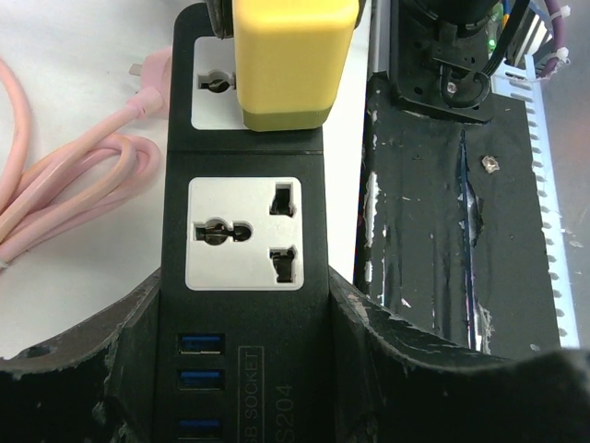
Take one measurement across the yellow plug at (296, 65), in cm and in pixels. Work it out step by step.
Real span ≈ 2.5 cm
Endpoints: (236, 65), (343, 65)
Apparent span = 343 - 236 = 107 px
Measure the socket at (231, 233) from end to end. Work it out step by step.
Real span ≈ 3.3 cm
Endpoints: (188, 233), (301, 233)
Apparent span = 301 - 188 = 113 px
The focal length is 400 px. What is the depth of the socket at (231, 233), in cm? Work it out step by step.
Distance = focal length × real span / apparent span = 400 × 3.3 / 113 = 11.7 cm
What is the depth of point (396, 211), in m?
0.229
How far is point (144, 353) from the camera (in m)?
0.100
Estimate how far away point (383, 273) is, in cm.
21.4
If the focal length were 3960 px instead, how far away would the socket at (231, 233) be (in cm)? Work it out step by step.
Distance = focal length × real span / apparent span = 3960 × 3.3 / 113 = 115.6 cm
